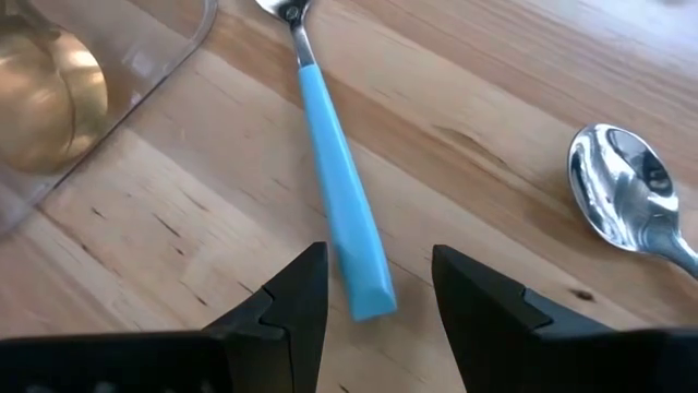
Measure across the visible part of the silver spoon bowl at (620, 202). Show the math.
Actual span ≈ 2.8 cm
Edges: (589, 223), (674, 189)
Span in the image = √((674 - 589)² + (223 - 189)²) = 92 px
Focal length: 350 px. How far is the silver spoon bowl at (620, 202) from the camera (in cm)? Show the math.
Distance = focal length × actual span / span in the image = 350 × 2.8 / 92 = 10.7 cm
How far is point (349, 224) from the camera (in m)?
0.113
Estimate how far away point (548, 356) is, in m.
0.055
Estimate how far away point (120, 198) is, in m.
0.133
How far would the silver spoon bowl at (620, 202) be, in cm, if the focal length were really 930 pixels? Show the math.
Distance = focal length × actual span / span in the image = 930 × 2.8 / 92 = 28.3 cm
